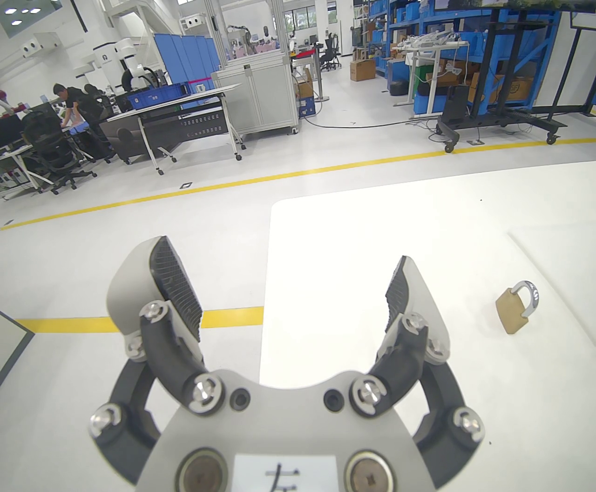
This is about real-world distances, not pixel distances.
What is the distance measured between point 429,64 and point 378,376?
12.272 ft

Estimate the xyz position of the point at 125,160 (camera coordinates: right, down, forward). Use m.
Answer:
(-2.503, -1.308, 3.276)

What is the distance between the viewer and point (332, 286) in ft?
1.111

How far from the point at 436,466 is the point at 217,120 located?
10.243 ft

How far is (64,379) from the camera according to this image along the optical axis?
1019 millimetres

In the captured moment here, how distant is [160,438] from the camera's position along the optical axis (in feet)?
0.170

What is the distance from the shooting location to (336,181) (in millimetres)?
1942

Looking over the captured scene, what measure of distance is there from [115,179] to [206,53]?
7.634 ft

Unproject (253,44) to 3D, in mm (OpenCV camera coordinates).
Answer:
(-603, -3340, 3505)

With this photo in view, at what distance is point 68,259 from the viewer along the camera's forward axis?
5.911 feet

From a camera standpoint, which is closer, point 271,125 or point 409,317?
point 409,317

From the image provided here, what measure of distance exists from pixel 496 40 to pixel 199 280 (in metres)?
3.134

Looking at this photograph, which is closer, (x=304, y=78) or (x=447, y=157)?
(x=447, y=157)

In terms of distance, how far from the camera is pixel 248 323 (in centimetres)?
109.3

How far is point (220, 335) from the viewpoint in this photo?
3.522 feet

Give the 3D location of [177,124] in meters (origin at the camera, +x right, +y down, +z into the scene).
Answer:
(-1.359, -1.476, 2.621)

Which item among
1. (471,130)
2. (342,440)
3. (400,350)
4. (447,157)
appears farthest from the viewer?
(471,130)

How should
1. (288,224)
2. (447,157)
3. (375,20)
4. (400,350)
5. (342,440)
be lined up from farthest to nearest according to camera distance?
(375,20) → (447,157) → (288,224) → (400,350) → (342,440)

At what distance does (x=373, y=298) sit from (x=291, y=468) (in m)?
0.292

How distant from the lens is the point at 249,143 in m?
3.039

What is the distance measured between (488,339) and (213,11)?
15.244 feet

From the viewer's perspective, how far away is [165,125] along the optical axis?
2629mm

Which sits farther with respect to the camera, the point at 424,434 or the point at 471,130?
the point at 471,130
